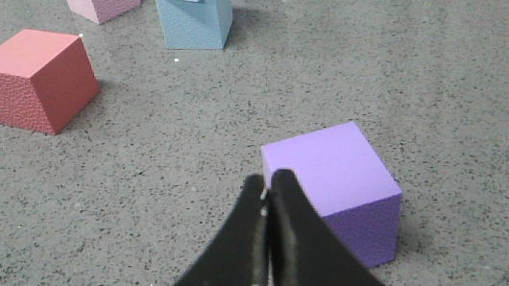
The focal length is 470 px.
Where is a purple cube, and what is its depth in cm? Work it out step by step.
Pixel: (344, 178)
Edge pixels: (292, 138), (397, 226)
Size in pixels = sqrt((397 - 292)**2 + (226 - 138)**2) = 137 px
Physical size ~ 7.6 cm
Depth = focal length * physical size / size in pixels = 470 * 7.6 / 137 = 26.1 cm
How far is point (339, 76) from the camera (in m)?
0.433
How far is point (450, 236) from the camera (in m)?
0.293
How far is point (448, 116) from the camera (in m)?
0.379
